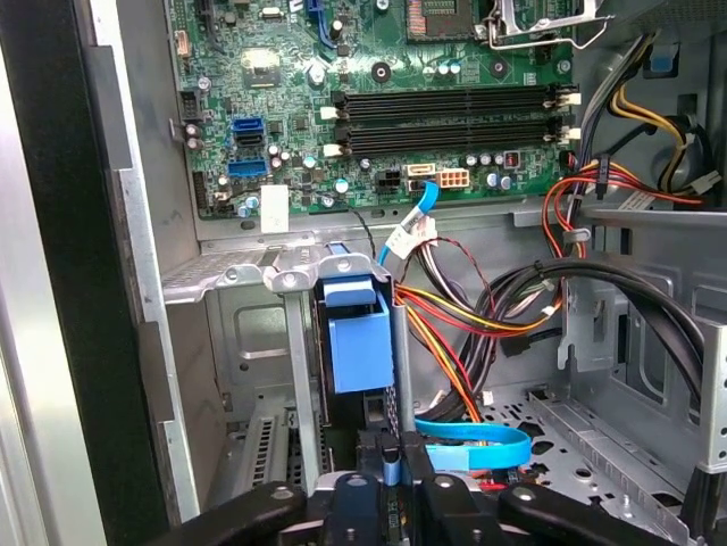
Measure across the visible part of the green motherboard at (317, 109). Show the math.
Real span ≈ 23.9 cm
Edge pixels: (181, 109), (566, 109)
Span in pixels = 566 − 181 = 385 px
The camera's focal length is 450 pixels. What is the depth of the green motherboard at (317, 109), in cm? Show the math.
Depth = focal length × real span ÷ span in pixels = 450 × 23.9 ÷ 385 = 27.9 cm
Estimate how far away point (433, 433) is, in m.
0.217
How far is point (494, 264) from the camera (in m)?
0.318
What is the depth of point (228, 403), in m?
0.310
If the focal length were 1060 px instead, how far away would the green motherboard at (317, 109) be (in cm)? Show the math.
Depth = focal length × real span ÷ span in pixels = 1060 × 23.9 ÷ 385 = 65.8 cm
